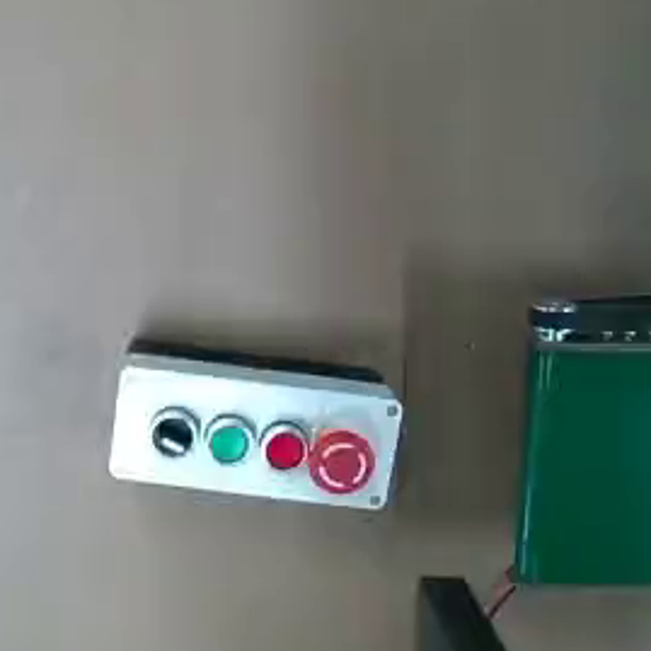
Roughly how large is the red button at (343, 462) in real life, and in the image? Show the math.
Real span ~ 3.7 cm
Edge pixels: (310, 462), (373, 462)
Span in the image = 373 - 310 = 63 px
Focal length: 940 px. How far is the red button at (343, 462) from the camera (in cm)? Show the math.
Distance = focal length * real span / span in the image = 940 * 3.7 / 63 = 55.2 cm
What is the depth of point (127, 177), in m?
0.600
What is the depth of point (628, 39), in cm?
58.9
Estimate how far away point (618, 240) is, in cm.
61.2
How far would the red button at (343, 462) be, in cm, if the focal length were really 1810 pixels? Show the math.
Distance = focal length * real span / span in the image = 1810 * 3.7 / 63 = 106.3 cm
